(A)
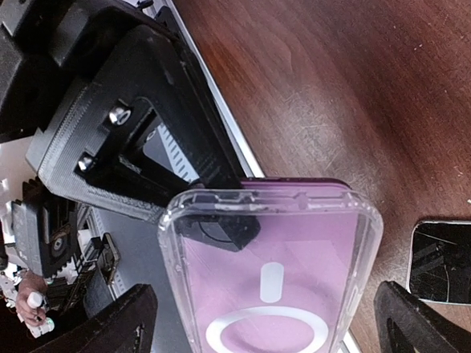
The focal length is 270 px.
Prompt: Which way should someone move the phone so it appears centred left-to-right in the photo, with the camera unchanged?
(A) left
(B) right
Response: A

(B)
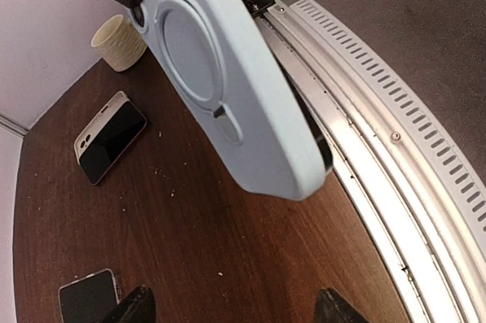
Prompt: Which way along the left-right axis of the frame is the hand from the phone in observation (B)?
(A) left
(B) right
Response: B

